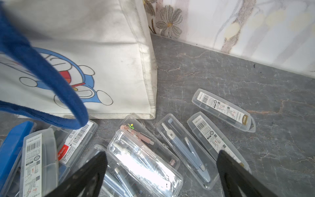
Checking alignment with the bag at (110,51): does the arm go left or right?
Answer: Left
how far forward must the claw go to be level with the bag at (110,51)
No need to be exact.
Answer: About 8 centimetres
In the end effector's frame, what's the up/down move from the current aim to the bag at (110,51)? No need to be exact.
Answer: Up by 7 centimetres
